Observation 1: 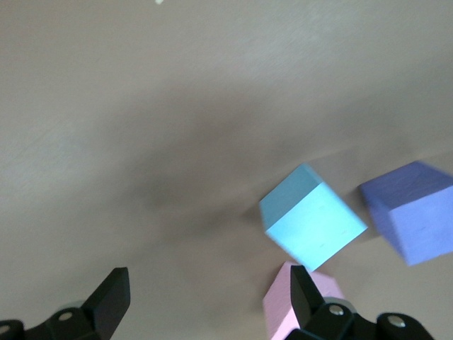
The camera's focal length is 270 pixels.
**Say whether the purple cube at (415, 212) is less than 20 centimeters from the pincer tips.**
yep

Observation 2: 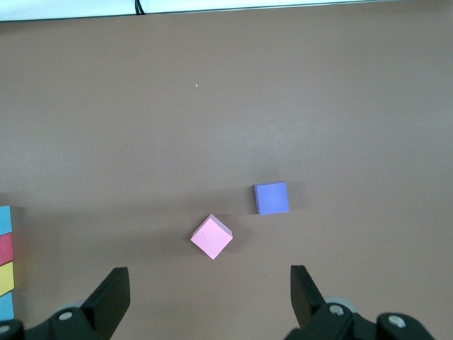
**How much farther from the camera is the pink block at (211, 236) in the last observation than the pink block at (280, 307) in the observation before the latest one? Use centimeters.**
28.0 centimeters

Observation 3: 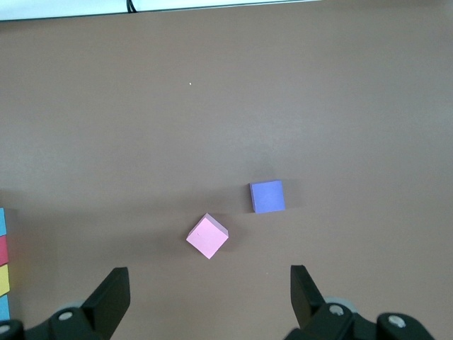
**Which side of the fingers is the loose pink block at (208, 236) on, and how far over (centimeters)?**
left by 2.5 centimeters

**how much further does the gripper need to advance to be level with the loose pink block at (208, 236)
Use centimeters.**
37.3 centimeters

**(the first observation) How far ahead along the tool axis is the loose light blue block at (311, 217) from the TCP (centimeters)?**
6.3 centimeters

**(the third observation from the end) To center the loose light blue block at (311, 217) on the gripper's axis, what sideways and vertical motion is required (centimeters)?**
right by 8.0 centimeters, up by 1.4 centimeters

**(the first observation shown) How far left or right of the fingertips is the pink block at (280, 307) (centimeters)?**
right by 6.4 centimeters

